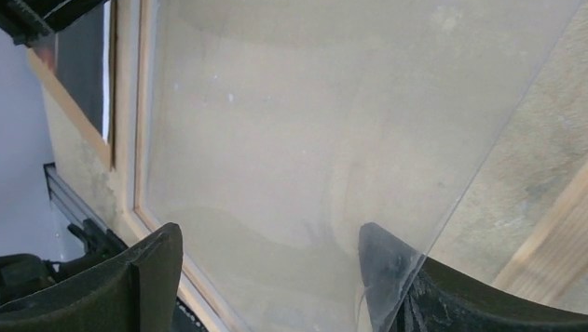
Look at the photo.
| distant one of the spot at pixel [292, 139], the spot at pixel [371, 155] | the spot at pixel [292, 139] |
| distant one of the spot at pixel [283, 73], the spot at pixel [522, 33] | the spot at pixel [283, 73] |
| distant one of the spot at pixel [507, 255], the spot at pixel [276, 322] | the spot at pixel [276, 322] |
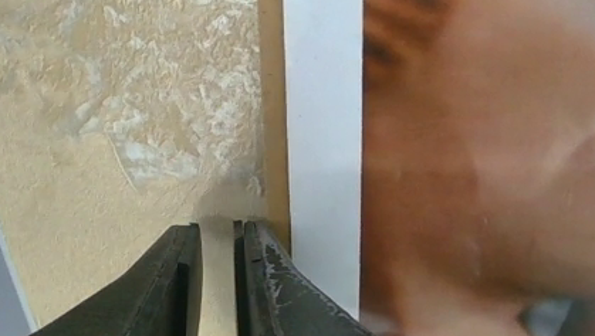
| distant one of the spot at pixel [425, 51], the spot at pixel [94, 71] | the spot at pixel [94, 71] |
| distant one of the spot at pixel [304, 265], the spot at pixel [342, 325] | the spot at pixel [304, 265] |
| distant one of the spot at pixel [4, 192], the spot at pixel [240, 149] | the spot at pixel [4, 192] |
